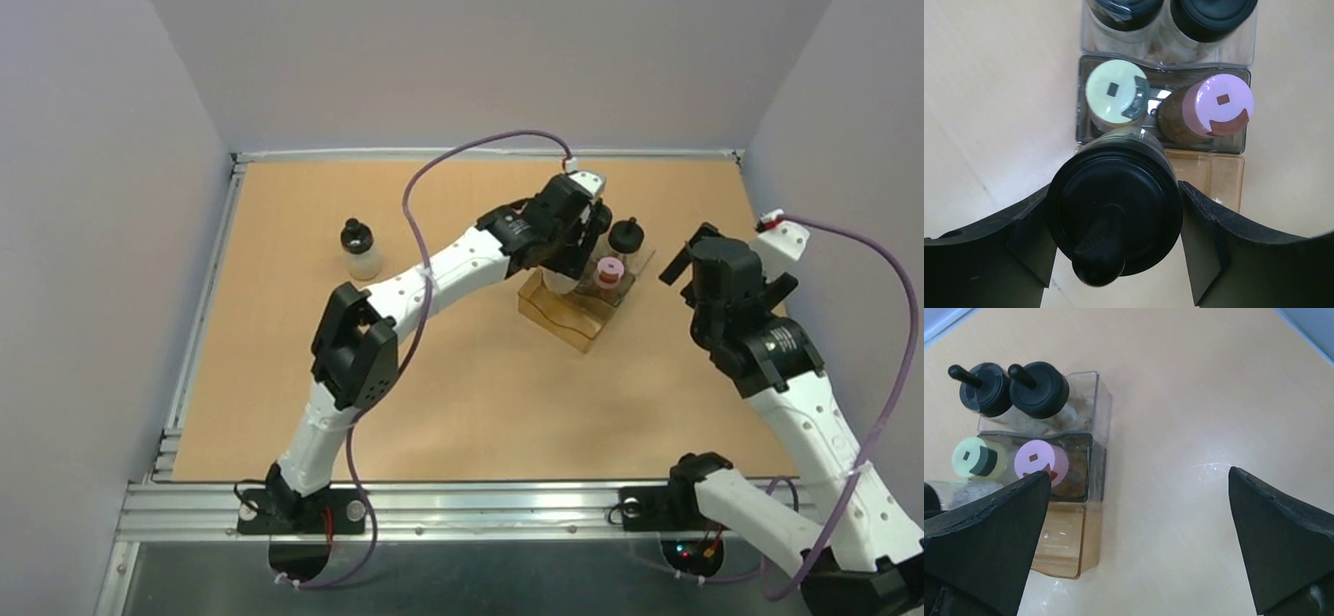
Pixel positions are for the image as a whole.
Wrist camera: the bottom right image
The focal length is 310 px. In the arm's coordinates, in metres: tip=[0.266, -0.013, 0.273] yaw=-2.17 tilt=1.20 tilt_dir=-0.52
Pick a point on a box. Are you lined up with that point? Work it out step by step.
Box: at (1058, 541)
Going straight down, the gripper lands at: (1189, 515)
Error right in the picture ≈ -0.173 m
Error up in the picture ≈ -0.029 m
Picture right, in the arm's axes = (cos(yaw), sin(yaw)) = (cos(-2.17), sin(-2.17)) = (-0.564, -0.826)
Picture up, in the arm's axes = (-sin(yaw), cos(yaw)) = (0.826, -0.564)
Move = error right * picture right + error up * picture up = -0.173 * (-0.564, -0.826) + (-0.029) * (0.826, -0.564) = (0.074, 0.159) m
Goal = tip + move = (0.266, -0.013) + (0.074, 0.159) = (0.340, 0.146) m
Distance to move = sqrt(0.074^2 + 0.159^2) = 0.175 m
Lined up (within 0.02 m)? 0.175 >= 0.02, so no
